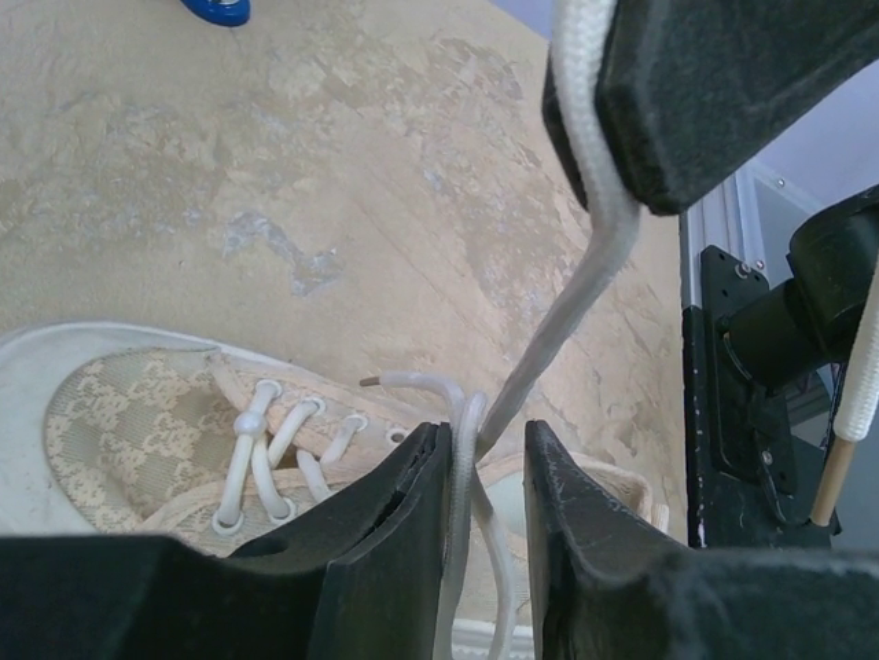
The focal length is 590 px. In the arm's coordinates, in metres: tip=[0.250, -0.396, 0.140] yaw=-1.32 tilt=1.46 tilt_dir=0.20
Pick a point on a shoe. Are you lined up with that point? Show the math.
Shoe: pixel (98, 420)
Going straight down, the gripper lands at: (350, 556)
Error right in the image ≈ -0.094 m
Error up in the image ≈ 0.017 m
Image right, in the arm's axes = (cos(yaw), sin(yaw)) = (cos(-1.32), sin(-1.32)) = (0.248, -0.969)
Image up, in the arm's axes = (-sin(yaw), cos(yaw)) = (0.969, 0.248)
Move = error right * image right + error up * image up = -0.094 * (0.248, -0.969) + 0.017 * (0.969, 0.248) = (-0.007, 0.095) m
New position = tip + move = (0.250, -0.396) + (-0.007, 0.095) = (0.243, -0.301) m
Distance to move = sqrt((-0.007)^2 + 0.095^2) = 0.095 m
Lined up (within 0.02 m)? 0.095 >= 0.02, so no
